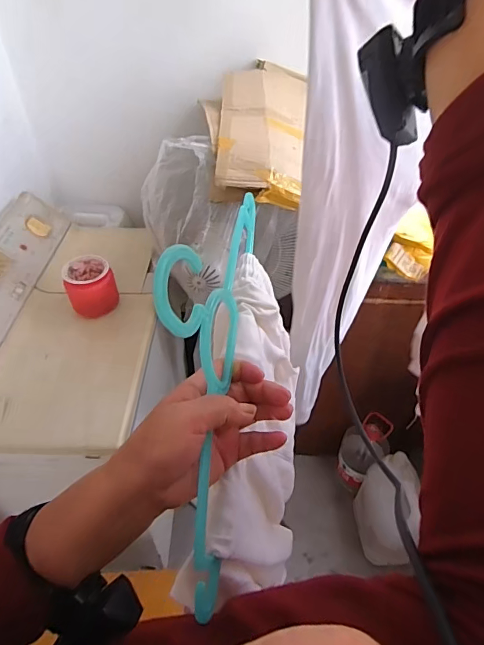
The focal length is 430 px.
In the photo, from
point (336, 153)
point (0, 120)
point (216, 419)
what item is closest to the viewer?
point (216, 419)

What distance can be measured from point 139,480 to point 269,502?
0.754ft

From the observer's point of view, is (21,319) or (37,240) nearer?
(21,319)

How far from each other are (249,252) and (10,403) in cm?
64.1

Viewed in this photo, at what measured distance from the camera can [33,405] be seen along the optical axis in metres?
0.850

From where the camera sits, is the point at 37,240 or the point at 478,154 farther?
the point at 37,240

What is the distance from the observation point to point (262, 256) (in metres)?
0.935

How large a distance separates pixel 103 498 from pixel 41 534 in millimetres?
55

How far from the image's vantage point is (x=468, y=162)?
0.693 feet

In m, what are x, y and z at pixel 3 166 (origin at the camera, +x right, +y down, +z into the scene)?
(-0.657, -0.430, 1.176)

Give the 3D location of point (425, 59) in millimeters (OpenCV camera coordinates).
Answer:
(107, -154, 250)

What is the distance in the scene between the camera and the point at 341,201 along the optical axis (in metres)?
0.524

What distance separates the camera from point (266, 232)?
906mm

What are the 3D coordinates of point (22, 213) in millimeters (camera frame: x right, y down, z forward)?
(-589, -292, 1147)

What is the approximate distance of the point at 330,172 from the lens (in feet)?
1.585

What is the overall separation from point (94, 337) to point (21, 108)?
765mm

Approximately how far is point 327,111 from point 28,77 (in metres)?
1.177

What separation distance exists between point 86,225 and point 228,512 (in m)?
1.146

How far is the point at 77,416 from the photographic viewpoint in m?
0.879

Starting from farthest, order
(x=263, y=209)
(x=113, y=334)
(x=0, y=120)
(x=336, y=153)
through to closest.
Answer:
1. (x=0, y=120)
2. (x=113, y=334)
3. (x=263, y=209)
4. (x=336, y=153)

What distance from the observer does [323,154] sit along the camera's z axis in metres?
0.457

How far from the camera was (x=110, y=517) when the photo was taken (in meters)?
0.302
